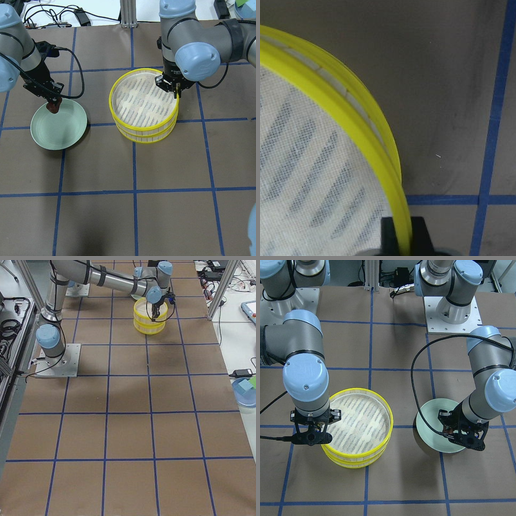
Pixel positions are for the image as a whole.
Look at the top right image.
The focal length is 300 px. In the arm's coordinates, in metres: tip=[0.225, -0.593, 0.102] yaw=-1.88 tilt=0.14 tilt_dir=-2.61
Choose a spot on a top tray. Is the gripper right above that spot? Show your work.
Top tray: pixel (388, 160)
Spot straight below the gripper: (381, 171)
Error right in the picture ≈ -0.010 m, after correcting for the viewing angle (in raw pixels, the point is right of the landing spot)
Error up in the picture ≈ 0.050 m
Picture right, in the arm's axes = (cos(yaw), sin(yaw)) = (cos(-1.88), sin(-1.88)) = (-0.304, -0.953)
Picture up, in the arm's axes = (-sin(yaw), cos(yaw)) = (0.953, -0.304)
Move = error right × picture right + error up × picture up = -0.010 × (-0.304, -0.953) + 0.050 × (0.953, -0.304) = (0.051, -0.006) m
Target = tip + move = (0.225, -0.593) + (0.051, -0.006) = (0.276, -0.599) m
Length of the move = √(0.051² + (-0.006)²) = 0.051 m
Lined up (within 0.02 m)? 0.051 ≥ 0.02, so no
